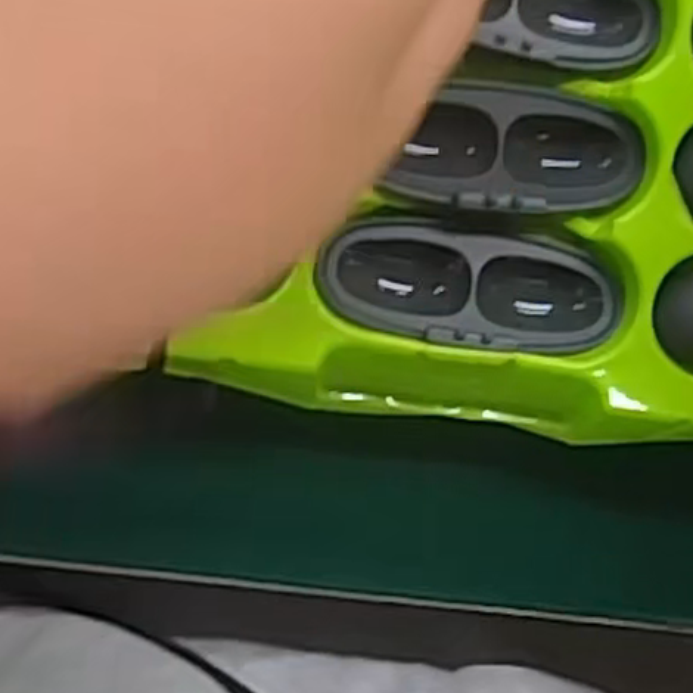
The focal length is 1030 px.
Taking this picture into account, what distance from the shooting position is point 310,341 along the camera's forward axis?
0.719ft

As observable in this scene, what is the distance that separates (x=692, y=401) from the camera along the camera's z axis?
0.222m

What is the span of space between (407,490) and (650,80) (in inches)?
5.65

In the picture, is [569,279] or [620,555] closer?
[569,279]

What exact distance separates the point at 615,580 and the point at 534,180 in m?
0.133

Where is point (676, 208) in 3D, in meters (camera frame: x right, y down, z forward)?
(0.072, -0.030, 0.217)

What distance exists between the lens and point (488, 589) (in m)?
0.303

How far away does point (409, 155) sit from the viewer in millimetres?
219

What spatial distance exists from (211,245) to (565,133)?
0.119 meters

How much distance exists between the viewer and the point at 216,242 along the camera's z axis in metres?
0.132

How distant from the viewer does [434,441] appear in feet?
0.992

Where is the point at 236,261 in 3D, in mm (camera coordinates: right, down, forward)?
(-14, -11, 136)

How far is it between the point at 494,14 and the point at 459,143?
0.030 m

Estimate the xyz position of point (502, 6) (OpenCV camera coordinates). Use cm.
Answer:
(3.5, -7.6, 21.9)

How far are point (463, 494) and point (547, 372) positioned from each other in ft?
0.292

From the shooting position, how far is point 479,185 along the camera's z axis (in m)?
0.219

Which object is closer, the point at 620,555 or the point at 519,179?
the point at 519,179

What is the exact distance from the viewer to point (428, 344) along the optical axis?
0.220 meters

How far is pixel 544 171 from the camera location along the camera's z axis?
22.2cm
